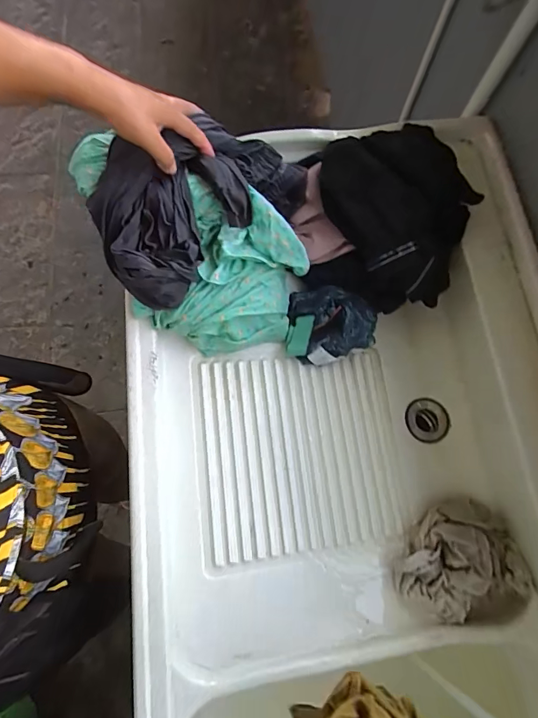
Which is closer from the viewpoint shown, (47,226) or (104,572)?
(104,572)

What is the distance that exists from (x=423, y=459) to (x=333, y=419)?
14.3 cm

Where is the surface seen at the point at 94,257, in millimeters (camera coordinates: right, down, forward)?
(-607, -355, 1395)

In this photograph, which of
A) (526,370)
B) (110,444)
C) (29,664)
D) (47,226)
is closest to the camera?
(29,664)

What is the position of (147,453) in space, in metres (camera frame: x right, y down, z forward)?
(-0.150, 0.116, 0.492)

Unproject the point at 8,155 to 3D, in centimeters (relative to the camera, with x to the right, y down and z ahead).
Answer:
(-97.5, -76.1, 150.0)

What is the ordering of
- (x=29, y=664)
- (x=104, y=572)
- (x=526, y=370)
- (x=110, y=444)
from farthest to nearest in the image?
(x=110, y=444) → (x=104, y=572) → (x=526, y=370) → (x=29, y=664)

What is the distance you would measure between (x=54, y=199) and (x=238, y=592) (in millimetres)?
1523

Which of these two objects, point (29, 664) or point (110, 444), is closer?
point (29, 664)

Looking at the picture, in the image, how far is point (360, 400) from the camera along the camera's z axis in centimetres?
58.4

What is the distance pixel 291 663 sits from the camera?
45.8 centimetres

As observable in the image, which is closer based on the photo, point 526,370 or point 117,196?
point 117,196

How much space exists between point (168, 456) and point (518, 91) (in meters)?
0.674

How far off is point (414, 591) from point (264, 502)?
0.214 meters

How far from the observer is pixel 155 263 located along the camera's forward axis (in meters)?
0.468

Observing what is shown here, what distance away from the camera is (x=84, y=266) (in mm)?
1393

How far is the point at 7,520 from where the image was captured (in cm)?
30.9

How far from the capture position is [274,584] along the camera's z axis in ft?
1.598

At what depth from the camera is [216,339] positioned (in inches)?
20.82

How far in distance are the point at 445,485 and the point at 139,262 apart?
493 millimetres

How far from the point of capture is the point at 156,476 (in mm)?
487

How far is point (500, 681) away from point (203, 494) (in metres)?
0.480

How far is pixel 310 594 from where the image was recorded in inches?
19.34
